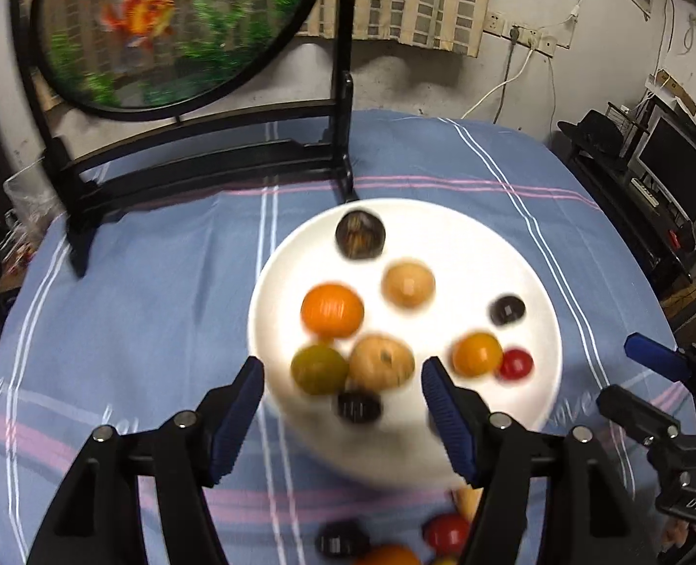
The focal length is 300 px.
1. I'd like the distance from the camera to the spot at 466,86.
around 82.0 cm
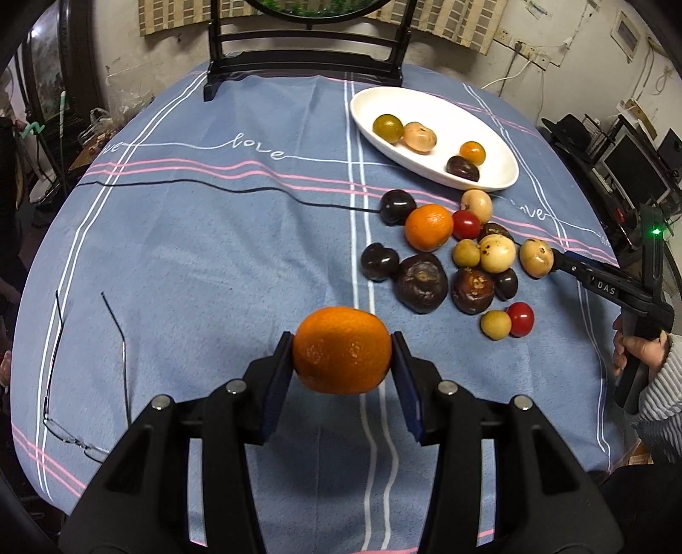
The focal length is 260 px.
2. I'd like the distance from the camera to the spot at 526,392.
around 17.0 cm
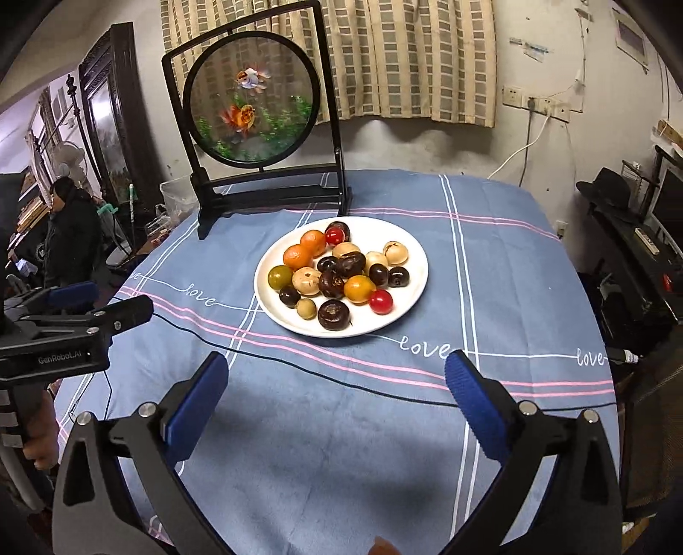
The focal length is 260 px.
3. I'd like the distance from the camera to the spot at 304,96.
around 39.3 cm
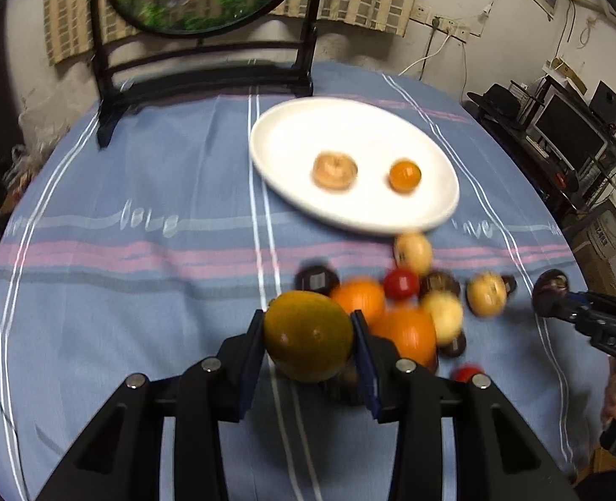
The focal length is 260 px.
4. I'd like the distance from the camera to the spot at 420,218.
around 25.6 cm
